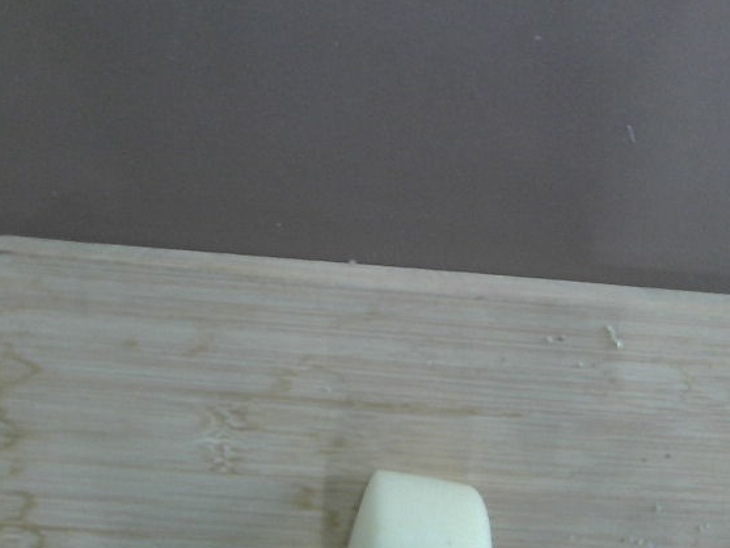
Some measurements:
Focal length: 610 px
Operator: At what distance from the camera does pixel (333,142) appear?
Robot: about 18.0 cm
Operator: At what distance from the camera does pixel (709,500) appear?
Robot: about 18.9 cm
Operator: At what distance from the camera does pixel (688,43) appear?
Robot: about 17.6 cm
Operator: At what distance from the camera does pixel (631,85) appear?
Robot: about 17.8 cm
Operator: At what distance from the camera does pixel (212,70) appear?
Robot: about 17.5 cm
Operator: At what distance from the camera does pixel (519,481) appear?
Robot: about 18.7 cm
